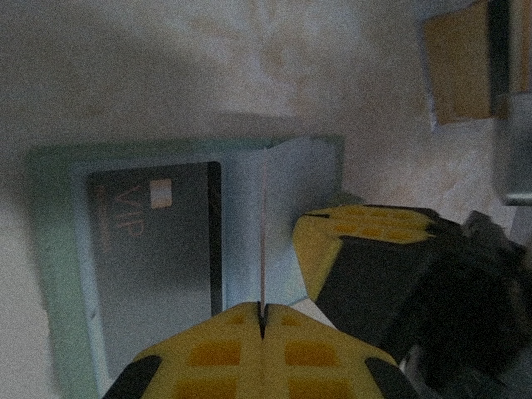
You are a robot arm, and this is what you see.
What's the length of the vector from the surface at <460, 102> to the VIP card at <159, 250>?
About 9.6 in.
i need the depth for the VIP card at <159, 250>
About 5.2 in.
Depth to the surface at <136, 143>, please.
About 4.9 in.
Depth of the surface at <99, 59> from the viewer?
About 4.3 in.
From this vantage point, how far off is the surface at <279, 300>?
About 7.4 in.
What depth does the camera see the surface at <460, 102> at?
About 9.7 in.
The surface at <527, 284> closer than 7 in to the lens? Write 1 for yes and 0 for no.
1
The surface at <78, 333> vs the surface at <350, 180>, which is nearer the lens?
The surface at <78, 333>.
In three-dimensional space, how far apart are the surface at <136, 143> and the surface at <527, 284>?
About 6.2 in.
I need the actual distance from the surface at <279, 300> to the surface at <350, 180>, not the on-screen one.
About 3.6 in.
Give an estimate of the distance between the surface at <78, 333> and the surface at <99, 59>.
About 3.9 in.
